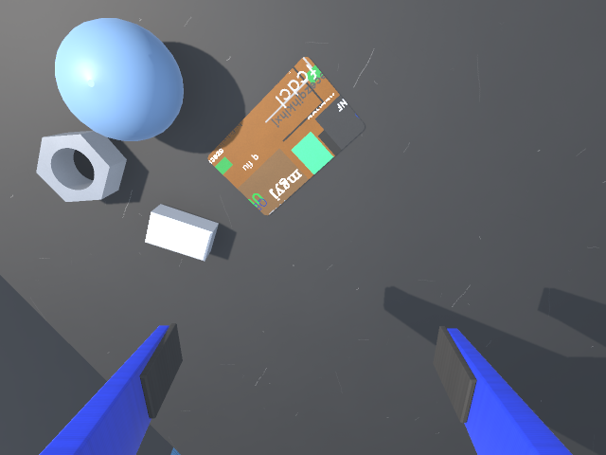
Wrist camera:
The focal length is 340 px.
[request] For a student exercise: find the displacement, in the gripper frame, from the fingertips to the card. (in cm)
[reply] 1.3 cm left; 5.5 cm up; 11.9 cm forward
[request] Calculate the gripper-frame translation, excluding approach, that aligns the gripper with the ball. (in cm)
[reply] 8.2 cm left; 8.6 cm up
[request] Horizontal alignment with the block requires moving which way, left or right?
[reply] Left
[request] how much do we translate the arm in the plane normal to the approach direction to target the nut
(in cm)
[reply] 15.0 cm left; 3.7 cm up
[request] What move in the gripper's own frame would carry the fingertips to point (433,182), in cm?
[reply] 8.0 cm right; 2.7 cm up; 12.0 cm forward
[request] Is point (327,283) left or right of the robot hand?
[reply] Right
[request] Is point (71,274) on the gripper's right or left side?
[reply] Left
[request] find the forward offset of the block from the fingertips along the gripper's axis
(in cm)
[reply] 10.4 cm
